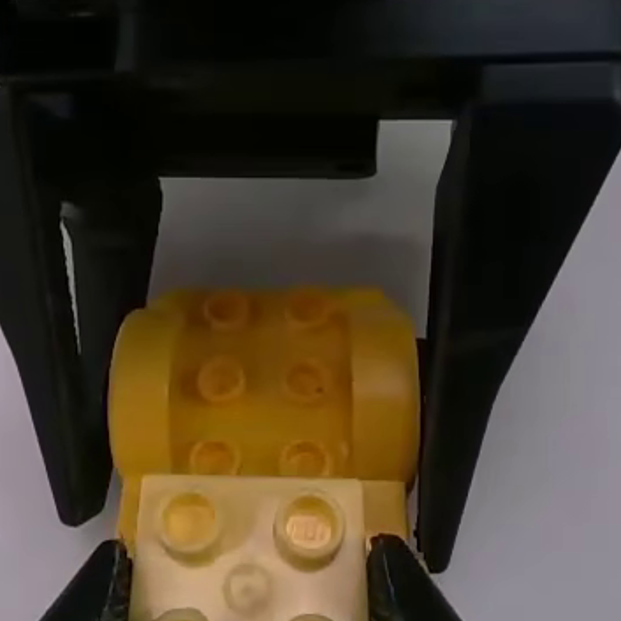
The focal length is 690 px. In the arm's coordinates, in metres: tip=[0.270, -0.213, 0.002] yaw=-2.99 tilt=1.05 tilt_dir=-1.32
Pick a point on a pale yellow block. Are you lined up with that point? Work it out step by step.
Pale yellow block: at (248, 611)
Spot straight below the gripper: (233, 583)
Gap right in the picture ≈ 0.002 m
Gap up in the picture ≈ -0.005 m
Picture right, in the arm's axes = (cos(yaw), sin(yaw)) = (cos(-2.99), sin(-2.99)) = (-0.989, -0.151)
Picture up, in the arm's axes = (-sin(yaw), cos(yaw)) = (0.151, -0.989)
Move = gap right × picture right + gap up × picture up = 0.002 × (-0.989, -0.151) + (-0.005) × (0.151, -0.989) = (-0.003, 0.005) m
Target = tip + move = (0.270, -0.213) + (-0.003, 0.005) = (0.267, -0.208) m
Distance to move = √((-0.003)² + 0.005²) = 0.006 m
Lined up (within 0.02 m)? 0.006 < 0.02, so yes
